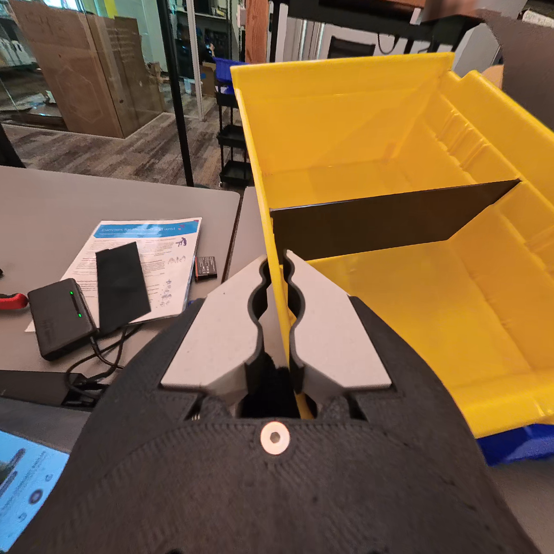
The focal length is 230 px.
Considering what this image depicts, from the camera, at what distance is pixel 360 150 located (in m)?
0.282

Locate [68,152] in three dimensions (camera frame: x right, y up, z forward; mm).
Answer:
(-1988, 1187, 2216)

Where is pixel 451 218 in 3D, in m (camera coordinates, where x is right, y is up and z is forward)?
(0.154, 0.052, 0.206)

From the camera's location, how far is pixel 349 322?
0.083 m

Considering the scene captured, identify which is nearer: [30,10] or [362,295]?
[362,295]

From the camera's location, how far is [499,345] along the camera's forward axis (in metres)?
0.193

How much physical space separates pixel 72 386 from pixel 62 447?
0.067 metres

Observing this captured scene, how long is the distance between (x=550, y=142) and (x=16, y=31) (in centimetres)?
615.2

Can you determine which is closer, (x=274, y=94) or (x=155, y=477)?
(x=155, y=477)

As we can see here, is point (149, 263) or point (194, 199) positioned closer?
point (149, 263)

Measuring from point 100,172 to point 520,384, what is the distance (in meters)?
2.715

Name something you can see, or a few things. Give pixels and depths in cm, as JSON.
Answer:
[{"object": "black divider", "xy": [389, 222], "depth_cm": 19.3}, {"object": "yellow bin", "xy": [389, 125], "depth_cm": 26.4}]

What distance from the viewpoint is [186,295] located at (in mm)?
370

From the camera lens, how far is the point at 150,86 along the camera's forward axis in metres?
3.119

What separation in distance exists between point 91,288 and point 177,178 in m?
2.062

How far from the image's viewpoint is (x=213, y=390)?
63 mm

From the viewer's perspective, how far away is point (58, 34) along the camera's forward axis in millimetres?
2001

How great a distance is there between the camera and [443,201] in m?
0.183
